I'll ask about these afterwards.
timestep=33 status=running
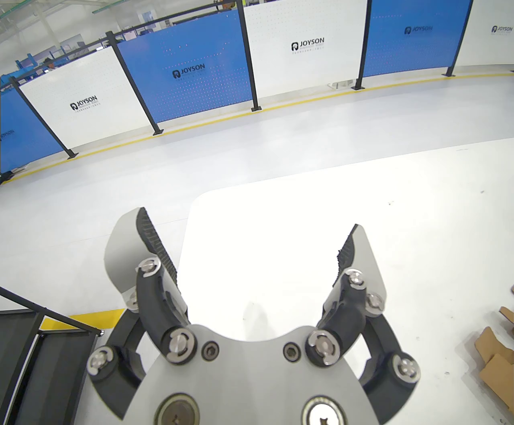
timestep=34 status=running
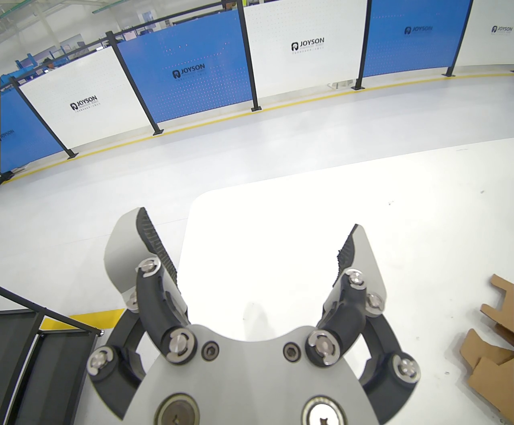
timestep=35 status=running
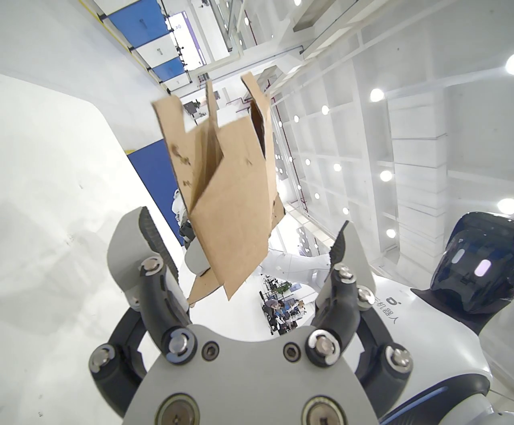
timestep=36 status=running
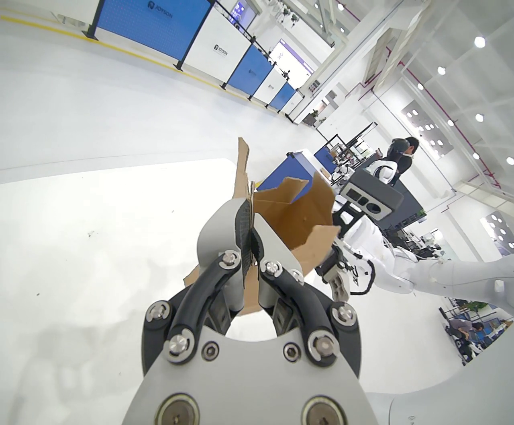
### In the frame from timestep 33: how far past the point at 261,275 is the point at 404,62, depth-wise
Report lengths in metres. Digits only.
2.05

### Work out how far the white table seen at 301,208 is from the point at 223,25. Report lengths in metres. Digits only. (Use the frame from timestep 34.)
2.64

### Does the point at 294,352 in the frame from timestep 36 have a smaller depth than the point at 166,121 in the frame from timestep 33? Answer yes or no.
Yes

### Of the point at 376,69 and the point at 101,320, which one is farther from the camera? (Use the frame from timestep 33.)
point at 376,69

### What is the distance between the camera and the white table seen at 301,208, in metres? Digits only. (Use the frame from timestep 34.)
0.37

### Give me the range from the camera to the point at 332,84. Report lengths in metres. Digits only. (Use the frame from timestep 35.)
4.06

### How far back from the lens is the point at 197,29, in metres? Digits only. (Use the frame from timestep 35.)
5.39

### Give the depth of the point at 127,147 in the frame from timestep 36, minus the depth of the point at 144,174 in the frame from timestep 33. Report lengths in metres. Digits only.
-0.59

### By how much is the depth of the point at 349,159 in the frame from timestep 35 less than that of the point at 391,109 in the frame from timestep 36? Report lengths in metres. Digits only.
1.33

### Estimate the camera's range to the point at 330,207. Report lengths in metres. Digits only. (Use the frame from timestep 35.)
6.53

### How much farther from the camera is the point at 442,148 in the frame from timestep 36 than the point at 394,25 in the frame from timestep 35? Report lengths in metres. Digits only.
3.26

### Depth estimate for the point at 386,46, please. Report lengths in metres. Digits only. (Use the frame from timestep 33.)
2.20

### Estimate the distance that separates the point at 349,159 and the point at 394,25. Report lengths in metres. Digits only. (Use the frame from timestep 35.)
2.62

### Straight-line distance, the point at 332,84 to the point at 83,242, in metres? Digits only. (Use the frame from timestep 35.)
5.19

